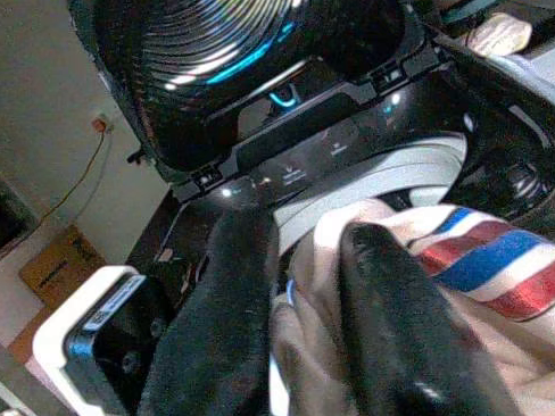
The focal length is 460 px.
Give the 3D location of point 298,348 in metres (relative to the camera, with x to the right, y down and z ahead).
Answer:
(0.004, 0.026, 0.086)

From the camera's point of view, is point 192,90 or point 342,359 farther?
point 192,90

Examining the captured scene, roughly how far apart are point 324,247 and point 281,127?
2.217 feet

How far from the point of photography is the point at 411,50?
65.6 centimetres

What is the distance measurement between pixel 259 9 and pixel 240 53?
0.070 m

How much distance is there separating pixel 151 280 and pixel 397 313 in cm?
12.5

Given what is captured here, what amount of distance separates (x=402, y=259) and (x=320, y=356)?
0.95 inches

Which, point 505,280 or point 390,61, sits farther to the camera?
point 390,61

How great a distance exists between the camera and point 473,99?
540mm

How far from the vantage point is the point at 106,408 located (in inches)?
6.25

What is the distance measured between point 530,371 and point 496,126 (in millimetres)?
430

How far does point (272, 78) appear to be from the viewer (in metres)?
0.703

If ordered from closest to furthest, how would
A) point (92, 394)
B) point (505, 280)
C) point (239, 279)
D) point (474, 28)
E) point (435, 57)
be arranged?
point (239, 279) < point (505, 280) < point (92, 394) < point (435, 57) < point (474, 28)

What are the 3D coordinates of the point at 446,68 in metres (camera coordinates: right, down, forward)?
(0.236, -0.196, 0.642)

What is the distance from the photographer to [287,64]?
2.256 ft

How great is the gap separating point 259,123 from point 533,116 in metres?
0.441

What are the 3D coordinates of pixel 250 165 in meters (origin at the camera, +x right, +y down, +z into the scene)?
(-0.048, -0.076, 0.803)

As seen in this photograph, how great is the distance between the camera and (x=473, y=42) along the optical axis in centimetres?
101.4

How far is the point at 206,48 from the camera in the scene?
0.687 m

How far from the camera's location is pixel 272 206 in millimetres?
840

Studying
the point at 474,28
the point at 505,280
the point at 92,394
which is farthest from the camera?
the point at 474,28

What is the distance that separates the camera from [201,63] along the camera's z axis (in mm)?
698
